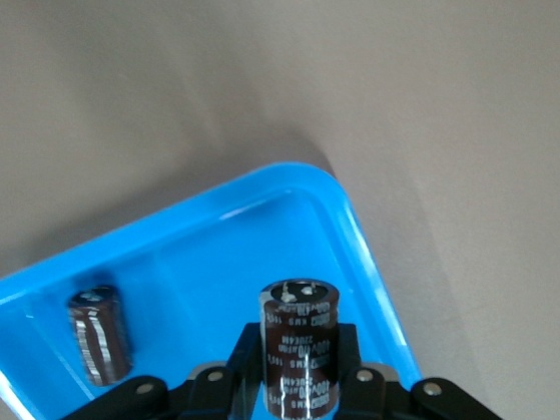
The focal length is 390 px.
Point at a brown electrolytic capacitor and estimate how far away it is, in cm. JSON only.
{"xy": [94, 309], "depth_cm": 24.3}
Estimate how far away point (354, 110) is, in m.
0.238
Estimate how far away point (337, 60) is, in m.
0.229
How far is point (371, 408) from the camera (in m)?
0.100
